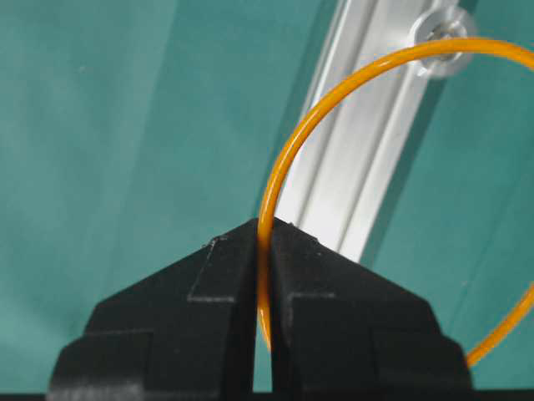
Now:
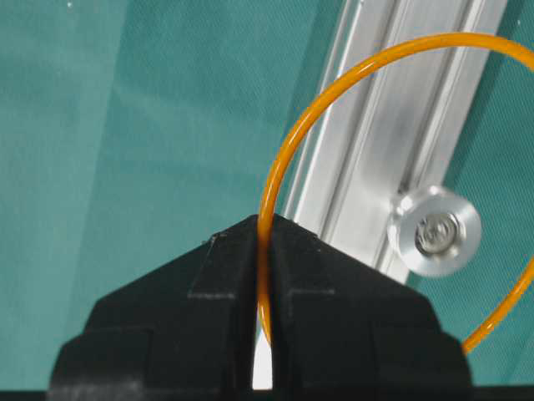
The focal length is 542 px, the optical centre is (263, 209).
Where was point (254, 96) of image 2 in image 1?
out of view
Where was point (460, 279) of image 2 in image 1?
[460, 116]
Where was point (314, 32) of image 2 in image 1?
out of view
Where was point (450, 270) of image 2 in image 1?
[453, 65]
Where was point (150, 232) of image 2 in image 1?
[210, 62]
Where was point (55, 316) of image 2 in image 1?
[130, 132]
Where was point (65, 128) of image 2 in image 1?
out of view
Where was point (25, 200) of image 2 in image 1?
[112, 29]
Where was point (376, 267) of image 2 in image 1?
[393, 89]
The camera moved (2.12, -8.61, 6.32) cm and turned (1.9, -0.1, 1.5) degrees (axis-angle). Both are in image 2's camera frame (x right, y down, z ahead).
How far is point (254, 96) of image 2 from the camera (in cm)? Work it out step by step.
Match in image 1: out of view, so can't triangulate
Estimated depth ≈ 24.4 cm
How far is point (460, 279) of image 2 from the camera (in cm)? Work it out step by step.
Match in image 1: (460, 116)
Lens distortion: small
Corrected for the turn = (460, 116) rotated by (-1.9, 0.1, -1.5) degrees = (458, 129)
Disparity in y = 129 - 279 = -150 px
Pixels from centre = 129 - 209 = -80 px
Depth = (focal length * move down - pixels from centre * move ahead) / disparity = (542 * (-8.61) - (-80) * 6.32) / (-150) = (-4666.62 - (-505.6)) / (-150) = -4161.02 / (-150) = 27.7 cm
